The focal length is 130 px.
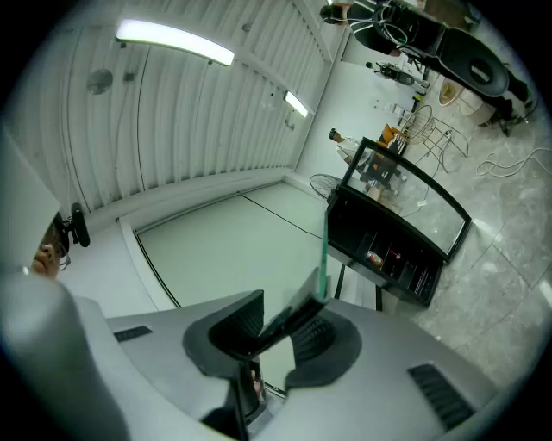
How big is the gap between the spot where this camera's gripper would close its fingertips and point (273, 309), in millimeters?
1078

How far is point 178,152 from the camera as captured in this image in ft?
4.112

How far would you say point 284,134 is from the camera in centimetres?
283.3

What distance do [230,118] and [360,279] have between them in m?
2.661

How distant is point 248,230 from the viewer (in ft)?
5.268

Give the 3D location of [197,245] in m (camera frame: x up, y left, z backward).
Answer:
(-0.215, 0.798, -1.221)

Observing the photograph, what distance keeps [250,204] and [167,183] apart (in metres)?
1.231

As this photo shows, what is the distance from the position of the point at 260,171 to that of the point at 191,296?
2.584 m

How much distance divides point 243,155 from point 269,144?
2.621 feet

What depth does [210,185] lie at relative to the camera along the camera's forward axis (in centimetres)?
169.0

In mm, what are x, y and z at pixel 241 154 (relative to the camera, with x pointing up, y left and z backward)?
(1277, 615, -2184)

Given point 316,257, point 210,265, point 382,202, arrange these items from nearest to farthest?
point 382,202, point 210,265, point 316,257

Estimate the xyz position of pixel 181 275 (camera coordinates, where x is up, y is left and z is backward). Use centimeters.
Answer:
(-44.3, 81.4, -94.6)

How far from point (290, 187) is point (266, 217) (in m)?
1.588

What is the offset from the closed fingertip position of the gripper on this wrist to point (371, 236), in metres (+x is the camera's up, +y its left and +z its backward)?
(-0.046, -0.777, -0.805)

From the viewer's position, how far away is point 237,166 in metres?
2.268

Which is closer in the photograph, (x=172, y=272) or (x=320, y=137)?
(x=172, y=272)

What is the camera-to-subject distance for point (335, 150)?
3.103 meters

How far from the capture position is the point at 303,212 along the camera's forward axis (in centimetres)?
235.4

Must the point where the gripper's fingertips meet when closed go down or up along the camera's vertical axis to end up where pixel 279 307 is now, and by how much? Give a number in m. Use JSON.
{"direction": "down", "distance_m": 0.645}

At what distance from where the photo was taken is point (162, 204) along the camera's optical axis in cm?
122.1

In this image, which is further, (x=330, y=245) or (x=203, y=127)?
(x=203, y=127)

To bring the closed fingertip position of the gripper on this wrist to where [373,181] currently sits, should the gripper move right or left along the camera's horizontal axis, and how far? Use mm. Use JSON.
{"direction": "right", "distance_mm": 605}

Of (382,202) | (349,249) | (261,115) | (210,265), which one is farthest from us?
(261,115)

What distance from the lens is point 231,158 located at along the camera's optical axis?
6.692 ft

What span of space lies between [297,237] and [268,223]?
1.479ft

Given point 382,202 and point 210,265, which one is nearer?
point 382,202
